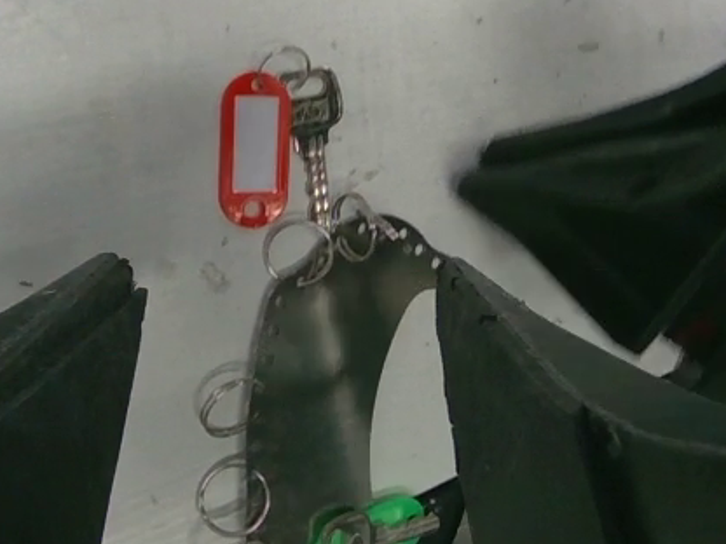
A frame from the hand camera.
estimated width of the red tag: 2.2 cm
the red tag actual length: 4.9 cm
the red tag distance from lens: 23.5 cm
